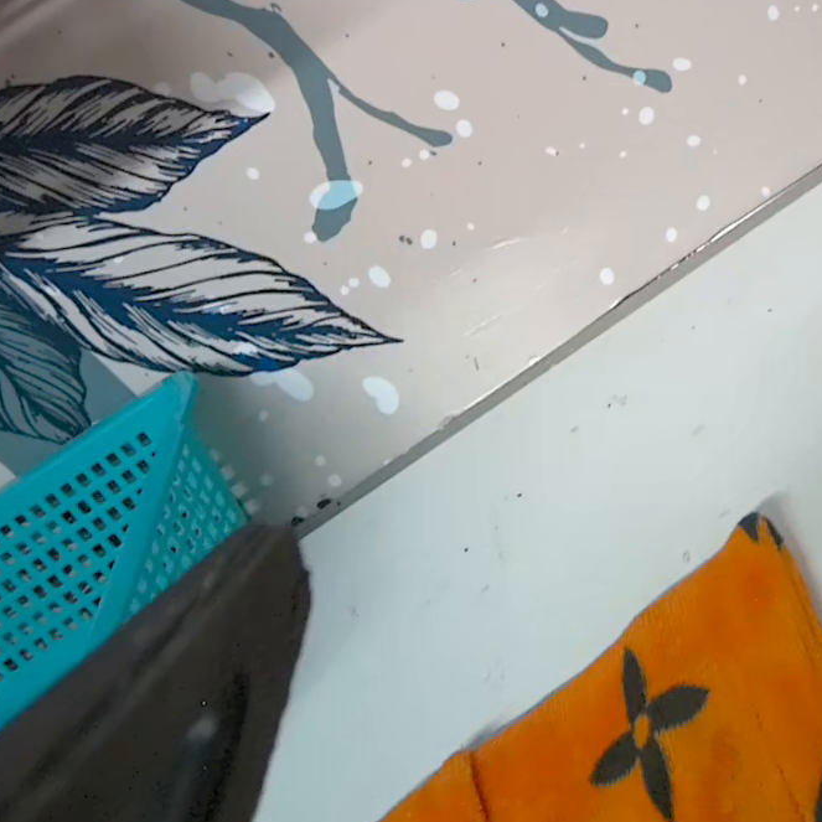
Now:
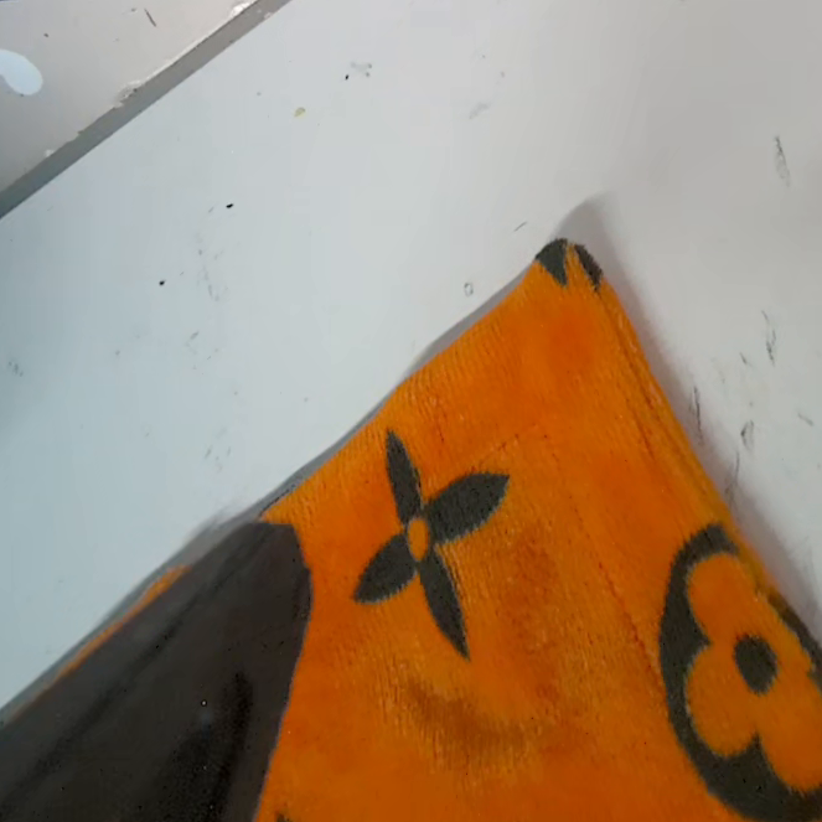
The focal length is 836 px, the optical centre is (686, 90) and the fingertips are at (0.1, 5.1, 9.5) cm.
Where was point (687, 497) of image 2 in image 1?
out of view
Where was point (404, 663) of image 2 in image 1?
out of view
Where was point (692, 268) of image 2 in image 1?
out of view
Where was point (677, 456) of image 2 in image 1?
out of view
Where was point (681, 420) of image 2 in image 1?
out of view
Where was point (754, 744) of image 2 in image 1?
out of view
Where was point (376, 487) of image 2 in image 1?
[613, 694]
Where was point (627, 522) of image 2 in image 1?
[795, 723]
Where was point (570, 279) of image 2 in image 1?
[760, 539]
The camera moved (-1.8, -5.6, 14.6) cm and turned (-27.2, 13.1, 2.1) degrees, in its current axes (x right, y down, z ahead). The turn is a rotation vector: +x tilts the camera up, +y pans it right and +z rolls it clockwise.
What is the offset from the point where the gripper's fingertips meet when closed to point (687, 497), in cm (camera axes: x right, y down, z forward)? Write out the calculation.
Match in image 1: out of view, so can't triangulate
Depth by eye ≈ 22.3 cm
Right of the camera ≈ 0.0 cm
Down from the camera ≈ 10.1 cm
From the fingertips = (right, down, depth) − fingertips = (0.0, 10.1, 22.3) − (0.1, 5.1, 9.5) = (-0.1, 5.0, 12.8) cm
If I closed now, would that point be between the fingertips? no
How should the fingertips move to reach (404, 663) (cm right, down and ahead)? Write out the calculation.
Match in image 1: out of view, so can't triangulate
Depth by eye ≈ 22.8 cm
Right of the camera ≈ -7.7 cm
Down from the camera ≈ 14.6 cm
From the fingertips = (right, down, depth) − fingertips = (-7.7, 14.6, 22.8) − (0.1, 5.1, 9.5) = (-7.8, 9.5, 13.3) cm
If I closed now, would that point be between the fingertips? no
